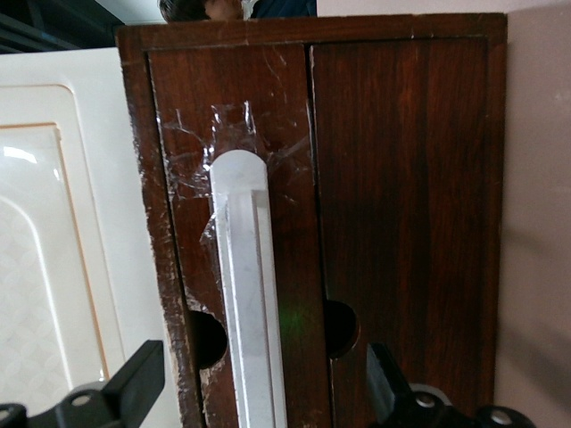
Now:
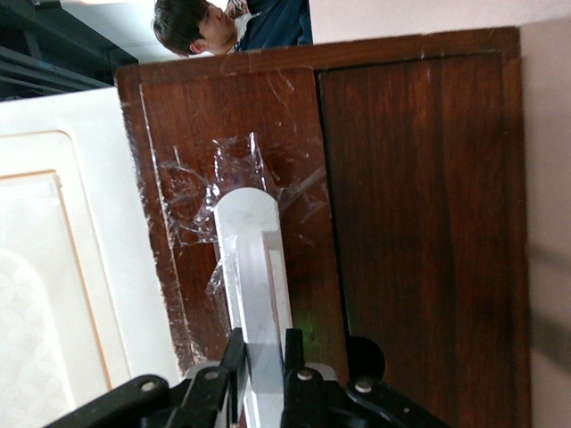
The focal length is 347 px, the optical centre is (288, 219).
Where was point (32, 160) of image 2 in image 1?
[33, 111]
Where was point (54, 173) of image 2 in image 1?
[55, 126]
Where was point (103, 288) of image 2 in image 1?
[95, 240]
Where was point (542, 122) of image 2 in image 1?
[520, 106]
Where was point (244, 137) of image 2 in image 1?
[239, 105]
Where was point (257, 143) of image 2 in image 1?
[251, 110]
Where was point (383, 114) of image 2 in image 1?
[370, 89]
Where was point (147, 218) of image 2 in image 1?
[141, 174]
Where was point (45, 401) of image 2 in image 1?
[36, 344]
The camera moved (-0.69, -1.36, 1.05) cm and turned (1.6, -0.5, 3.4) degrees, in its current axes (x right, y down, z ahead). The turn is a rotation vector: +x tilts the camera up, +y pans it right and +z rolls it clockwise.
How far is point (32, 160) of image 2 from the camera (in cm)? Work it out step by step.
Same point in image 1: (33, 111)
Lens distortion: small
Without the rotation = (33, 111) rotated by (-1.6, 0.5, -3.4) degrees = (34, 137)
Disparity in y = 137 - 160 = -23 px
Pixels from centre = 137 - 219 = -82 px
Depth = (focal length * move down - pixels from centre * move ahead) / disparity = (347 * (-1.36) - (-82) * 1.05) / (-23) = (-471.92 - (-86.1)) / (-23) = -385.82 / (-23) = 16.8 cm
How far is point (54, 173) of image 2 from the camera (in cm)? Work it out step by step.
Same point in image 1: (55, 126)
Lens distortion: small
Without the rotation = (55, 126) rotated by (-1.6, 0.5, -3.4) degrees = (56, 150)
Disparity in y = 150 - 173 = -23 px
Pixels from centre = 150 - 219 = -69 px
Depth = (focal length * move down - pixels from centre * move ahead) / disparity = (347 * (-1.36) - (-69) * 1.05) / (-23) = (-471.92 - (-72.45)) / (-23) = -399.47 / (-23) = 17.4 cm
